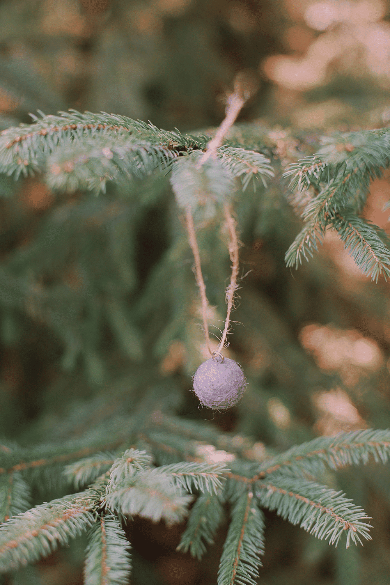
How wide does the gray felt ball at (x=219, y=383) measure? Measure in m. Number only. 0.022
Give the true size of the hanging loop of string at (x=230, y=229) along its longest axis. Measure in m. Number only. 0.110
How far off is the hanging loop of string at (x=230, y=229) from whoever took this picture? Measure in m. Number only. 0.174
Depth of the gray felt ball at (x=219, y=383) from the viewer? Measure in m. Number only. 0.190
